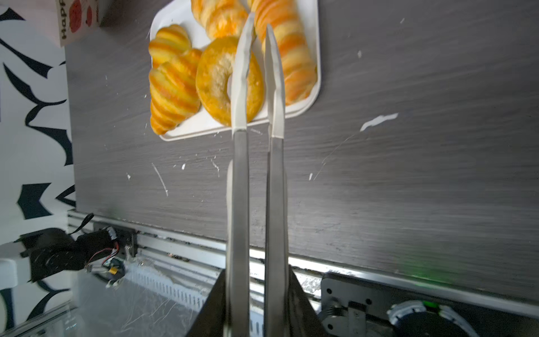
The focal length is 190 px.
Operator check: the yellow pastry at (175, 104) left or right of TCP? left
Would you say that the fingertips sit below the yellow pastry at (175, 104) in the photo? yes
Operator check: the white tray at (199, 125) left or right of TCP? left
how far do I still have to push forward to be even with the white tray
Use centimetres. 25.4 cm
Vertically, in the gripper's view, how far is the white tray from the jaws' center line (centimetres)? up: 0.8 cm
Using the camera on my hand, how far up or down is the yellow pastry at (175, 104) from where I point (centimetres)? up: 4.4 cm
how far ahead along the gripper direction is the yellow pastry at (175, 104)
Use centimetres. 22.9 cm
